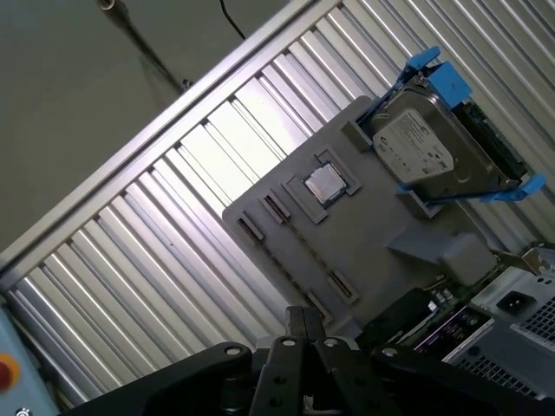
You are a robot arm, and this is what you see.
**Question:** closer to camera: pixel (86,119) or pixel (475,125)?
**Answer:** Pixel (475,125)

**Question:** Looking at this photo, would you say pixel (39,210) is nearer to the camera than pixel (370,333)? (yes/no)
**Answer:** No

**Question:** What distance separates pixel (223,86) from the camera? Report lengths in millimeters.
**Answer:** About 374 millimeters

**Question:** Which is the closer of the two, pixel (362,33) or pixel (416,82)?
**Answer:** Pixel (416,82)

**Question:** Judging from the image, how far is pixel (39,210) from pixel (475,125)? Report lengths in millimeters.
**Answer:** About 1251 millimeters

